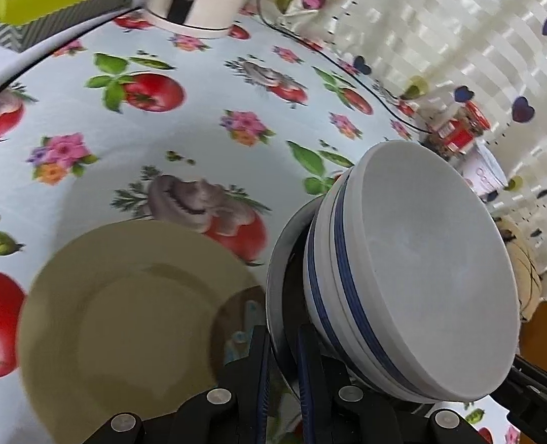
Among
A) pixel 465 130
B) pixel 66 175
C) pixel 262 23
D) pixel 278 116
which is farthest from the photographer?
pixel 262 23

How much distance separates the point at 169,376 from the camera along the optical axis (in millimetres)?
144

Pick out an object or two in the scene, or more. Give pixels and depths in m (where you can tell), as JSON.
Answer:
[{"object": "shiny round steel bowl", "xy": [278, 280], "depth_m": 0.130}, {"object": "heart-patterned cream curtain", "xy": [511, 42]}]

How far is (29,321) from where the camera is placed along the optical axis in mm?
113

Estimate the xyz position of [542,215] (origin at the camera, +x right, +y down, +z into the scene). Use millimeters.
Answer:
(832, -49, 705)

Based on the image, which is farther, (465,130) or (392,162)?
(465,130)

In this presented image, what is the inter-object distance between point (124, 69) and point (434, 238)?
0.33 metres

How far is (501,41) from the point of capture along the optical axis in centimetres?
40.4

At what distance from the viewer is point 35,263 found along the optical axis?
155 mm

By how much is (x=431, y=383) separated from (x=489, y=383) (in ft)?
0.13

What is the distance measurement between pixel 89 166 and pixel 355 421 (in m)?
0.24

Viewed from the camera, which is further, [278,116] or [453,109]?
[453,109]

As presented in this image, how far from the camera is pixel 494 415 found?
272mm

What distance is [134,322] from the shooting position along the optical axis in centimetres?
15.0

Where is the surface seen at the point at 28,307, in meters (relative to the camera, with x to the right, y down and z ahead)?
(-0.122, 0.038, 0.115)

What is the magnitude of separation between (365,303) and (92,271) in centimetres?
13.9

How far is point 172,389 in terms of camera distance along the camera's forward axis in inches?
5.58

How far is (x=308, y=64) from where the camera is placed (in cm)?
49.2
